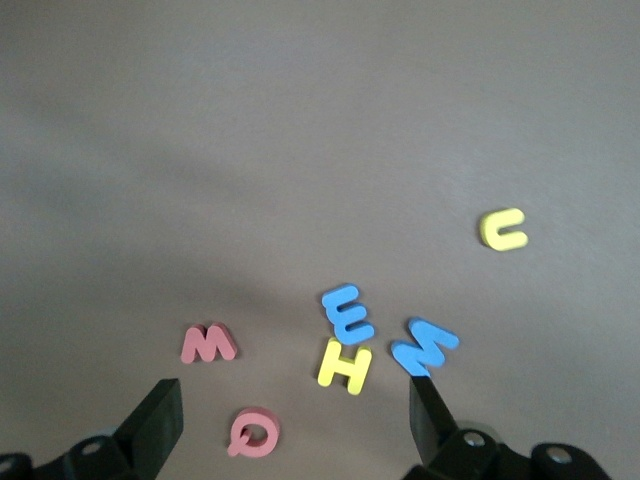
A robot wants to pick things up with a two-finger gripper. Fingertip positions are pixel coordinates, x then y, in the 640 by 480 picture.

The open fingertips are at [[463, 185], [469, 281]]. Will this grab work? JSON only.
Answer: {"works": false, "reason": "misses"}

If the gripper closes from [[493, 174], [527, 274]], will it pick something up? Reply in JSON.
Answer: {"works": true}

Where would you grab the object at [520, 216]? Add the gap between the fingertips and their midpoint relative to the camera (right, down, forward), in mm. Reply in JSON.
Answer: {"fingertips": [[494, 175], [505, 280]], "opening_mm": 67, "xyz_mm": [112, -8, 243]}

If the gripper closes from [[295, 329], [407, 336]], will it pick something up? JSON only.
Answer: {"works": false, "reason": "blocked"}

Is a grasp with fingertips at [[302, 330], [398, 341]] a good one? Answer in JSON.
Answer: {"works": false, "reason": "blocked"}

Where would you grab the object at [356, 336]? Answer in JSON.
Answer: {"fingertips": [[312, 341], [384, 334]]}

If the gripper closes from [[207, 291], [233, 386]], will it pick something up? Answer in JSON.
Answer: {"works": true}

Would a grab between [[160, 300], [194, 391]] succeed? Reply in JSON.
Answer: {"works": false, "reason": "slips"}

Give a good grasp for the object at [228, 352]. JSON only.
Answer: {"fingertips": [[203, 306], [213, 372]]}

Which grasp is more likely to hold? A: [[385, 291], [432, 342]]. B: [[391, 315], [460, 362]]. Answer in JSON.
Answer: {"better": "B", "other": "finger_hits_object"}

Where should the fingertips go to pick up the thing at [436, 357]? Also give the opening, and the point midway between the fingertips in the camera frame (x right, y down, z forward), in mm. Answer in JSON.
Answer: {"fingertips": [[395, 319], [444, 368]], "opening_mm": 47, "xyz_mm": [65, 67, 254]}

